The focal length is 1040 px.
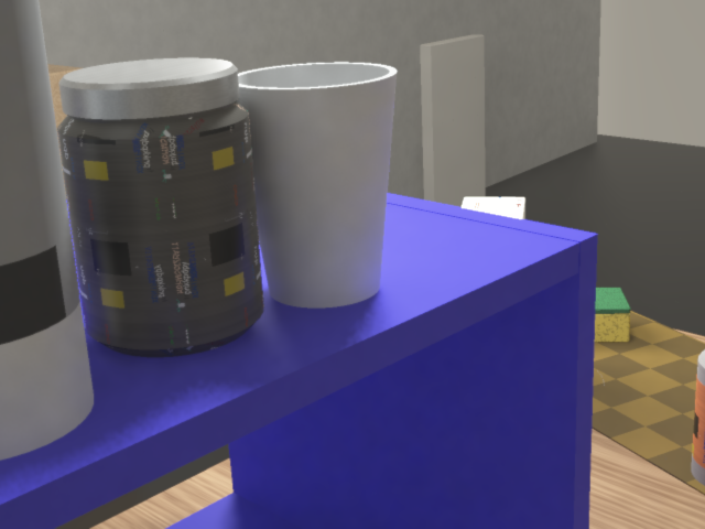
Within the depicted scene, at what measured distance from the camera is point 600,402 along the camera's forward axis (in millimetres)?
979

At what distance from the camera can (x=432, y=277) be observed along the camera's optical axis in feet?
1.628

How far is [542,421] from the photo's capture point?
1.918ft

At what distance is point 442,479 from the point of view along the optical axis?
655 mm

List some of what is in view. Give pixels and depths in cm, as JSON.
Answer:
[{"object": "cup", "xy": [321, 176], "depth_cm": 43.8}, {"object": "jar", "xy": [161, 204], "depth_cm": 39.4}]

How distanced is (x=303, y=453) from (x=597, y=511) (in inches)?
9.39

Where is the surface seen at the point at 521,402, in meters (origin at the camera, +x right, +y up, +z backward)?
(0.096, -0.078, -0.592)

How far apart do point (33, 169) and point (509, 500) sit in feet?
1.264

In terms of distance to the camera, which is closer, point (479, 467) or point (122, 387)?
point (122, 387)

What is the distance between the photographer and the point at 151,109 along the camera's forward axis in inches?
15.18

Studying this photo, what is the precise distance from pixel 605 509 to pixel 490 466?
0.231m

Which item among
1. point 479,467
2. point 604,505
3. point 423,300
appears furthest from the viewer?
point 604,505

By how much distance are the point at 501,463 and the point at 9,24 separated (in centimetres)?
40.2

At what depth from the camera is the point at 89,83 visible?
0.388 m

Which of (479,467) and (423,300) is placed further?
(479,467)

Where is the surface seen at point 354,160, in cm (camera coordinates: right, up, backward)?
(0.1, 4.4, -44.0)

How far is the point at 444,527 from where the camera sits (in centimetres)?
66.5

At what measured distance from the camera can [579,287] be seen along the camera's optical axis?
1.784 ft
